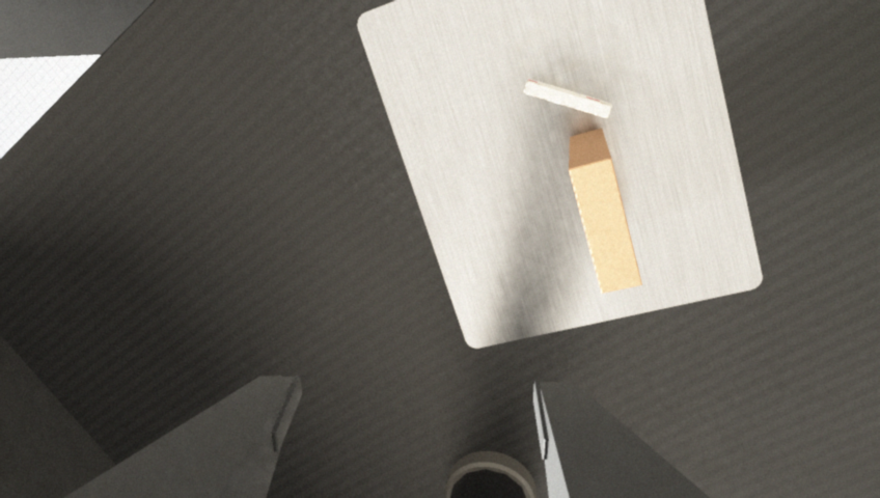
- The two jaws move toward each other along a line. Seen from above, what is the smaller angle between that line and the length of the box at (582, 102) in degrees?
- 15 deg
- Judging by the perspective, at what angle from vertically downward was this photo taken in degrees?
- 22 deg
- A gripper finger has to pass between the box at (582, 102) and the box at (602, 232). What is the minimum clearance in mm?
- 11 millimetres
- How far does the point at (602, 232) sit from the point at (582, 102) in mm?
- 131 millimetres
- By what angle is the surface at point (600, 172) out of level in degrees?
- 0 deg
